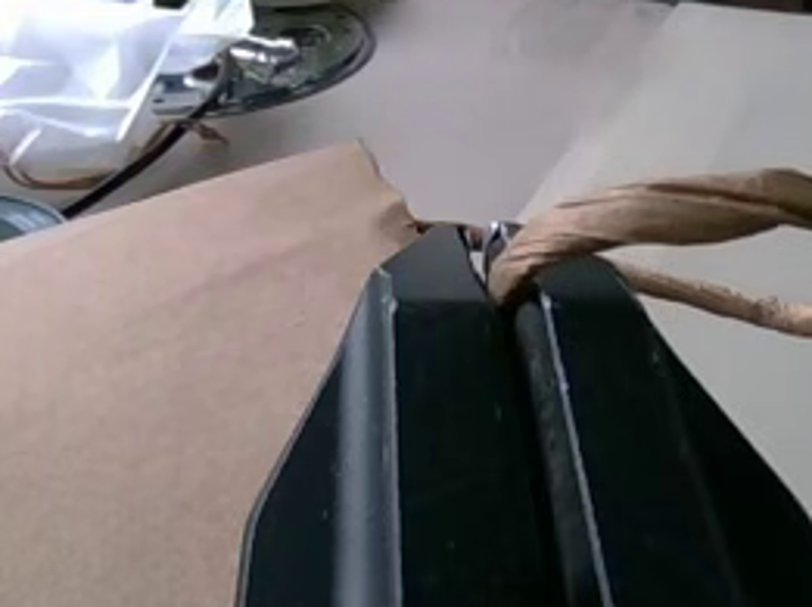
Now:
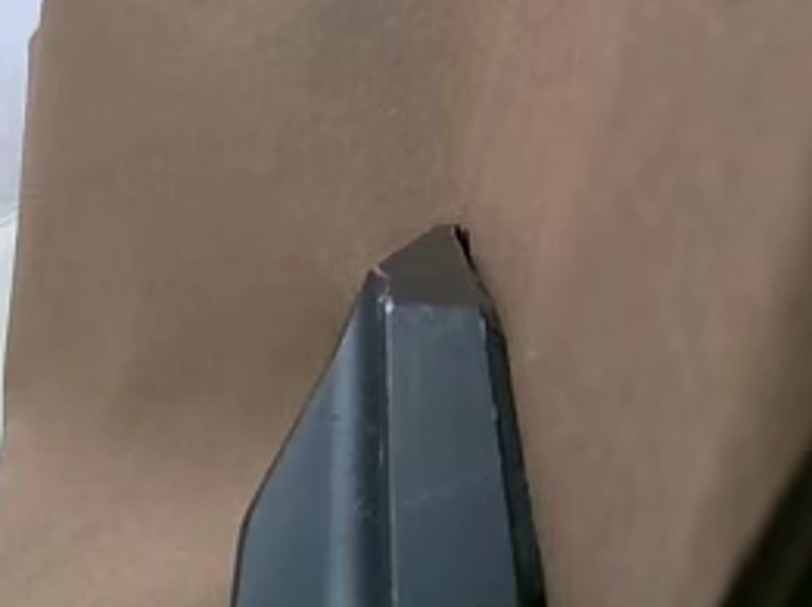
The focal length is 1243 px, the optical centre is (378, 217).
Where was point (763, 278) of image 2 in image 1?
out of view
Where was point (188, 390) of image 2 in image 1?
out of view
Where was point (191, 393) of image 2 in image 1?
out of view
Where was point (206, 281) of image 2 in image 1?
out of view
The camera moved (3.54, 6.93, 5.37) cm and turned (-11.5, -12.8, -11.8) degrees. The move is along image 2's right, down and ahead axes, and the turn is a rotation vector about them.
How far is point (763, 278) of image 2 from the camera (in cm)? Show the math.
Match in image 1: out of view, so can't triangulate
Depth by eye ~ 6.1 cm
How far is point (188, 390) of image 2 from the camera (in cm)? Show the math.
Match in image 1: out of view, so can't triangulate
Depth by eye ~ 13.3 cm
